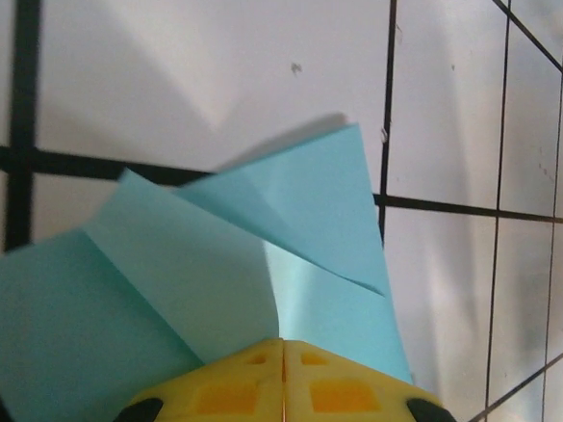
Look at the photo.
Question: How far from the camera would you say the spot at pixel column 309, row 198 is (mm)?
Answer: About 101 millimeters.

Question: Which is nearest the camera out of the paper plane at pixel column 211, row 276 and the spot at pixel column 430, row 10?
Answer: Looks like the paper plane at pixel column 211, row 276.

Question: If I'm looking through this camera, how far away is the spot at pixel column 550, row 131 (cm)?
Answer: It's roughly 24.6 centimeters from the lens.

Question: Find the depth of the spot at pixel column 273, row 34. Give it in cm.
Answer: It's roughly 9.4 centimeters from the lens.

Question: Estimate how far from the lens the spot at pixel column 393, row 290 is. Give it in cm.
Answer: I'd estimate 13.1 centimeters.

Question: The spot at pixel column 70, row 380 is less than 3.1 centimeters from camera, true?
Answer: No

